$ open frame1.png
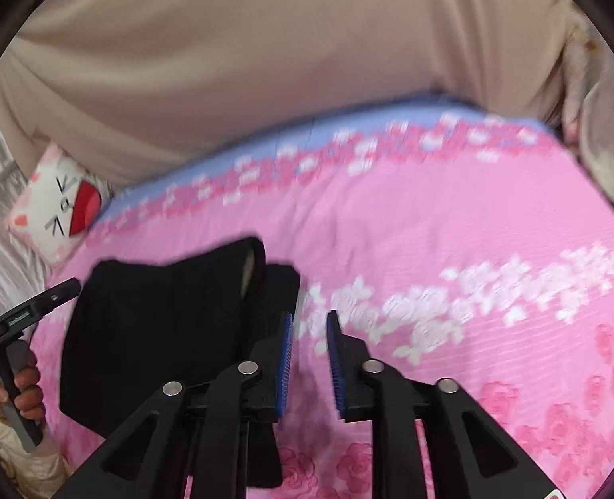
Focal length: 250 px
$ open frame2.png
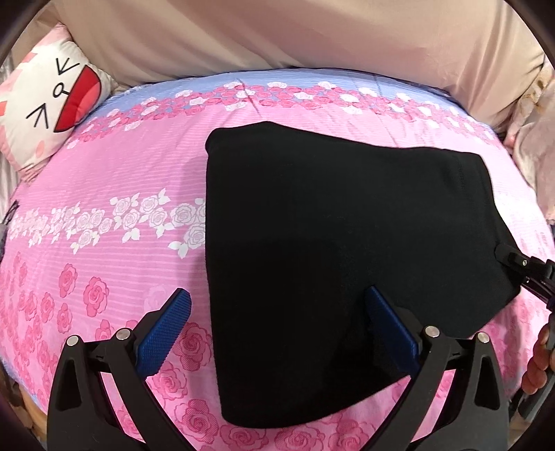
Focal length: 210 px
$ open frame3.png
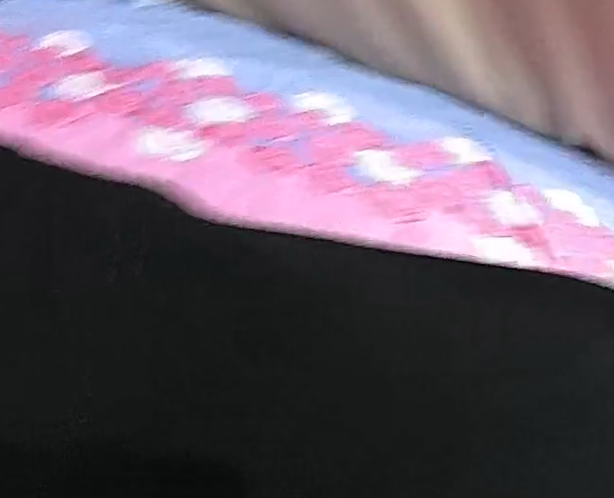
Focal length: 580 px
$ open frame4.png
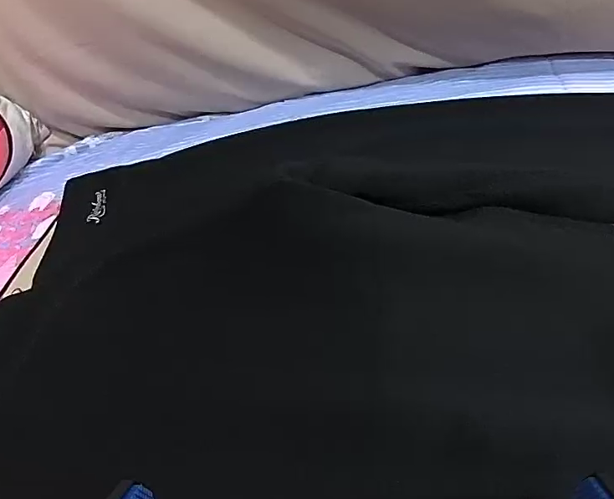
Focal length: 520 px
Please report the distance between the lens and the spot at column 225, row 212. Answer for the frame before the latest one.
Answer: It's 271 millimetres away.
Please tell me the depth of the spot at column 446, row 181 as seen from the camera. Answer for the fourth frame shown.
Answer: The spot at column 446, row 181 sits about 297 millimetres away.
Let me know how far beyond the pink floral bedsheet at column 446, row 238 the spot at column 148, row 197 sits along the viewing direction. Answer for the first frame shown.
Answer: Looks like 341 millimetres.
